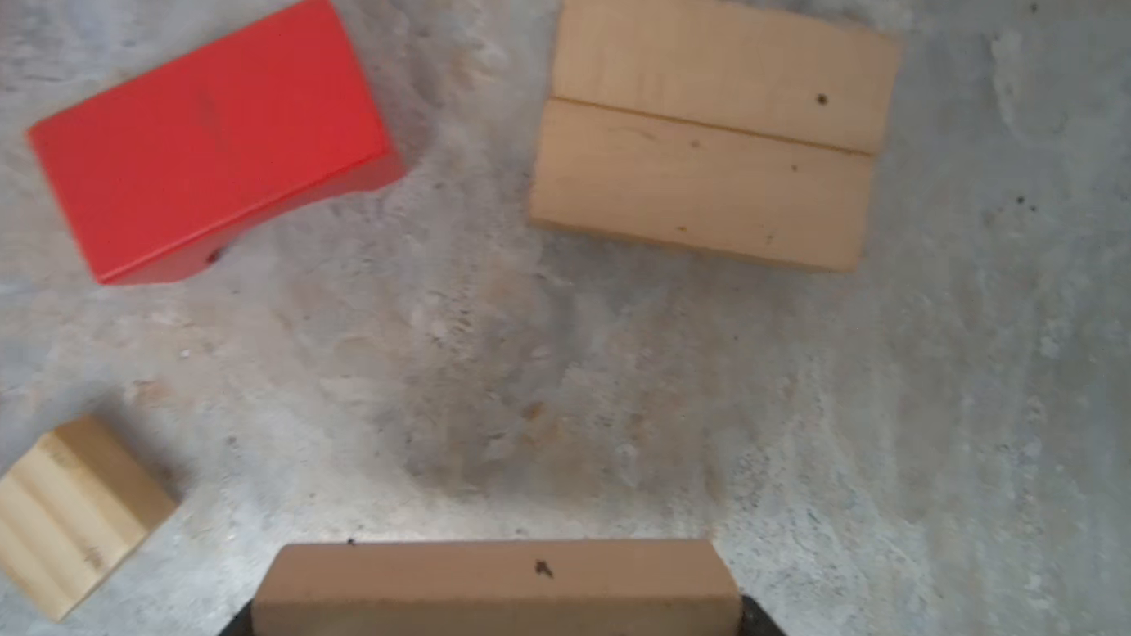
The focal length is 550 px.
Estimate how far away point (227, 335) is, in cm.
13.3
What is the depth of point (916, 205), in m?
0.138
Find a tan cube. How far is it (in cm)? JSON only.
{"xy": [74, 507], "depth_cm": 12.0}
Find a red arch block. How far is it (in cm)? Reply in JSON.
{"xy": [248, 131], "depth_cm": 10.1}
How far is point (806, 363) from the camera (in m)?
0.140
